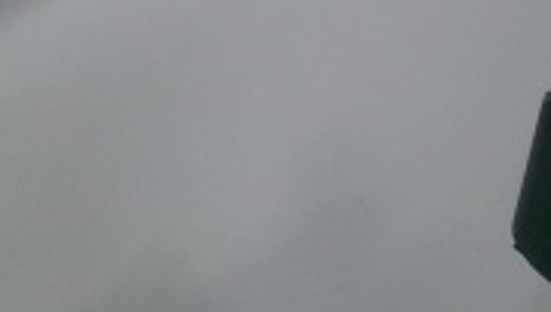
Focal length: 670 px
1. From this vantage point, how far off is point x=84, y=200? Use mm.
152 millimetres
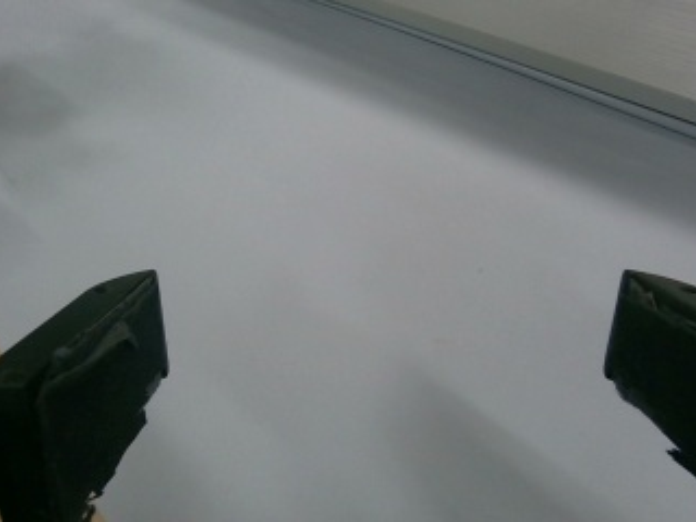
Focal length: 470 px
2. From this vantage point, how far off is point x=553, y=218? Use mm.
183 millimetres
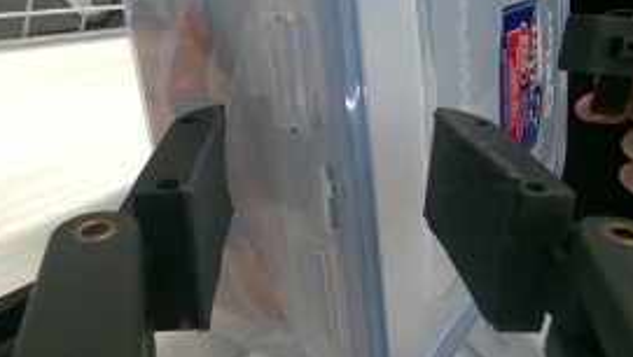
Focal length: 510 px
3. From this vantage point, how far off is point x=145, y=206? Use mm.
76 millimetres
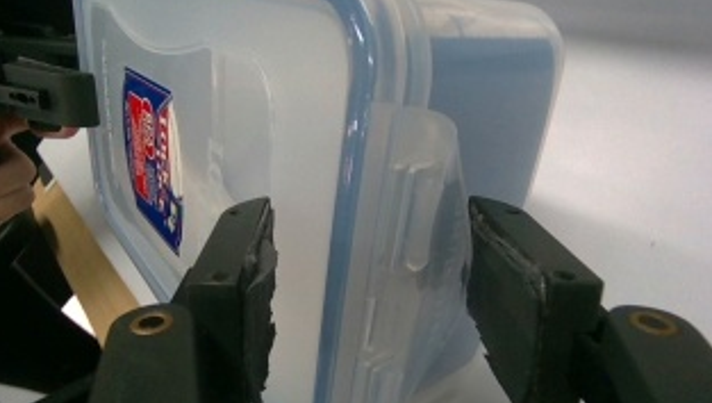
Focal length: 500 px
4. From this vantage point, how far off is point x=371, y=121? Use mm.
77 millimetres
